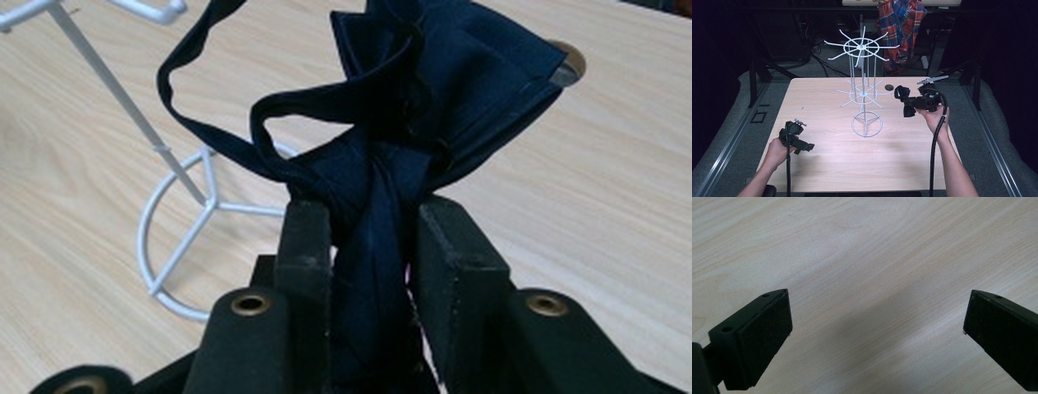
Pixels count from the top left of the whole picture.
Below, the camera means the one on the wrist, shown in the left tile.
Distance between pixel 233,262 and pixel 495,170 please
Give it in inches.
7.2 in
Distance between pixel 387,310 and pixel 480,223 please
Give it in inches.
8.5 in
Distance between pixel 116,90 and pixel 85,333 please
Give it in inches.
6.9 in
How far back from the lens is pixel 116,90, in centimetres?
21.0 cm
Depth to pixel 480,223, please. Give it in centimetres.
29.8 cm
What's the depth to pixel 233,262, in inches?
12.1 in
